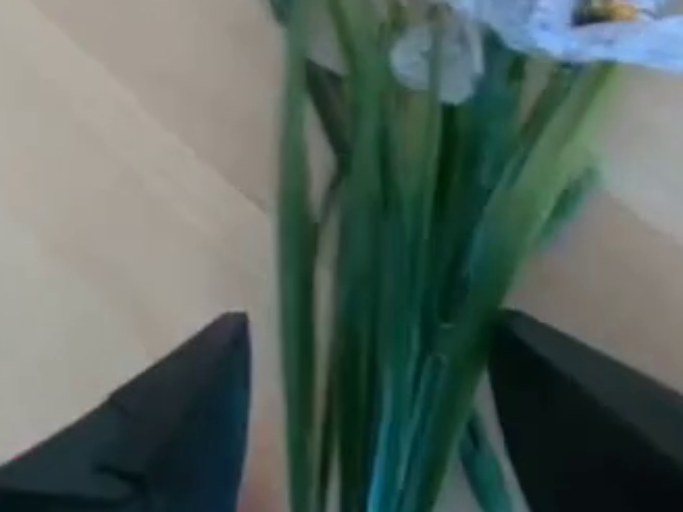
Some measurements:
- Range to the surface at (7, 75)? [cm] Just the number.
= 18.6
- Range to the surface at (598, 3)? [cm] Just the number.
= 11.6
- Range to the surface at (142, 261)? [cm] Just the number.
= 16.9
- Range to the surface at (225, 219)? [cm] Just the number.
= 16.2
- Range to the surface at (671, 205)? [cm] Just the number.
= 13.1
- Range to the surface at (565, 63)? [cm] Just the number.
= 12.1
